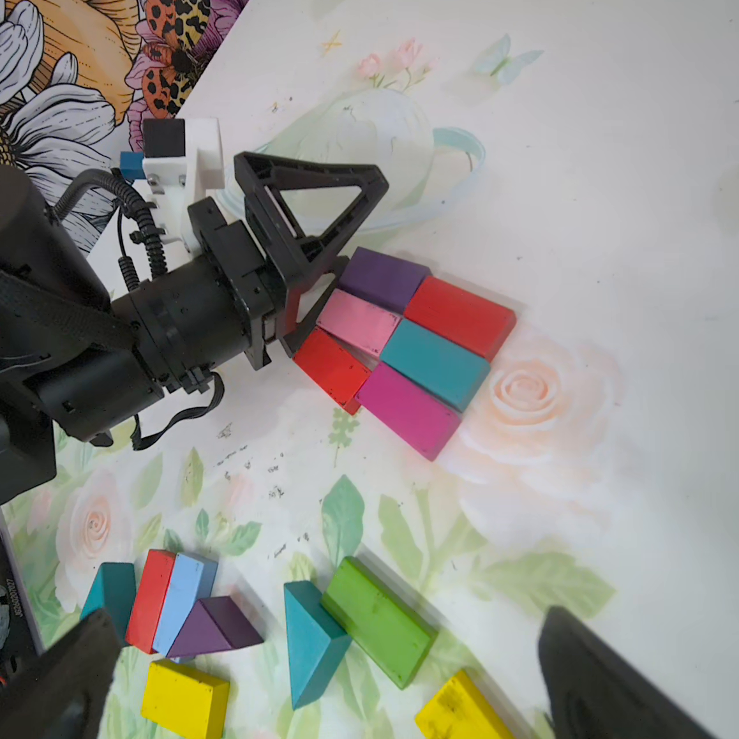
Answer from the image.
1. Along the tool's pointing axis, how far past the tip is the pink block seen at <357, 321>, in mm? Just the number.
217
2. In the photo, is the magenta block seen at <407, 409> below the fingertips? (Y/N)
N
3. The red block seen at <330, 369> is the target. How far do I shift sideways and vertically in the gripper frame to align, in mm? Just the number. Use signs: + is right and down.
1, 37
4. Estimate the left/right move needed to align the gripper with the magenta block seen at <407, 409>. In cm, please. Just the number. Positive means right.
4.7
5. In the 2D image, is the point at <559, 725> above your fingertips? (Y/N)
N
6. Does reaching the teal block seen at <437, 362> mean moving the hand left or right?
right
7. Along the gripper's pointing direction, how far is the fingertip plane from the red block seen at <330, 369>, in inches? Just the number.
8.1
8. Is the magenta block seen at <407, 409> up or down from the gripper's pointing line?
down
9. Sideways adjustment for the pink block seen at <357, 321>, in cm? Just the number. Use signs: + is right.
1.9
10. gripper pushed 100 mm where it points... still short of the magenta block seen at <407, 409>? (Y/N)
Y
